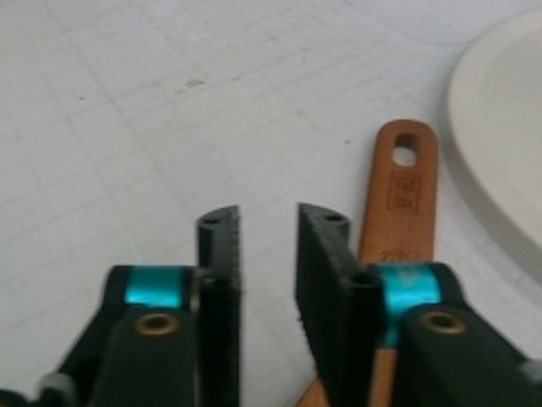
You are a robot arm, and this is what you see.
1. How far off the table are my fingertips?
The drop is 5.1 centimeters.
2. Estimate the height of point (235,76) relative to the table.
It's 0.0 centimeters up.
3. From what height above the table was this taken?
The camera is at 14.4 centimeters.
